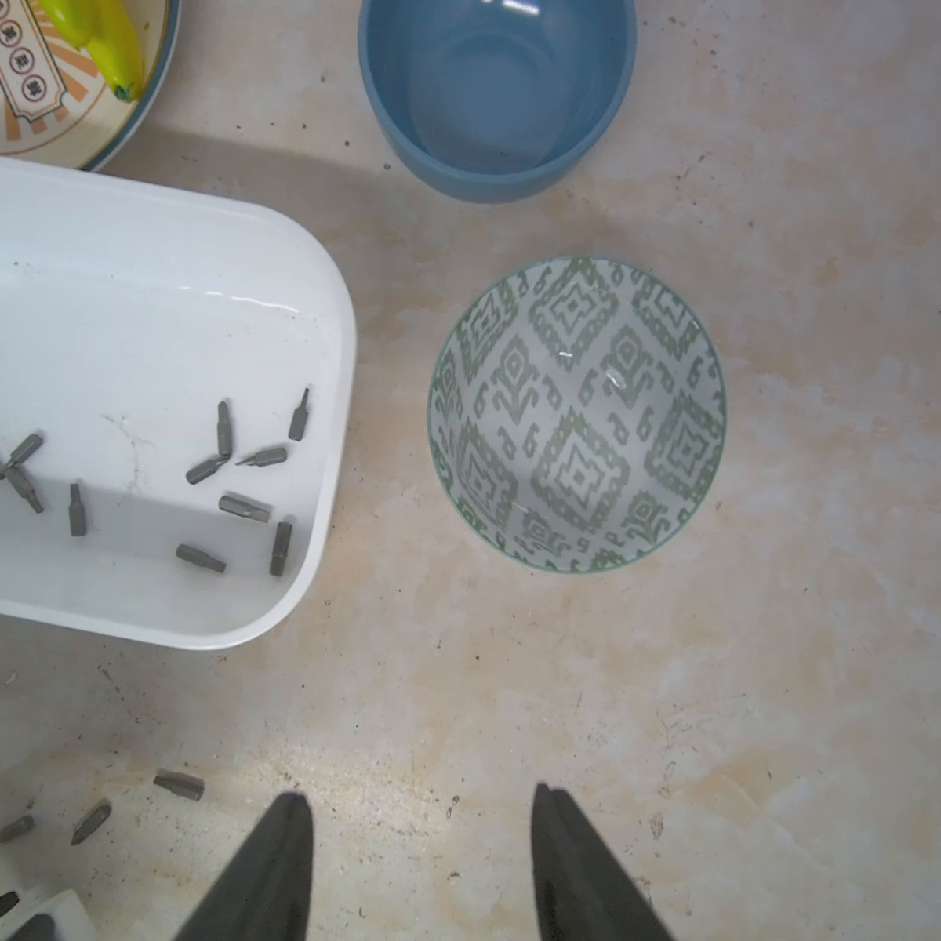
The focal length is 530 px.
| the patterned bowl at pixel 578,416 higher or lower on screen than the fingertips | higher |
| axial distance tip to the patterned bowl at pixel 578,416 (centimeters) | 18.3 |
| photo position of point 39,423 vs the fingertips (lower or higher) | higher |
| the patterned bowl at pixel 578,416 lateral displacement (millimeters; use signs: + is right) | 68 |
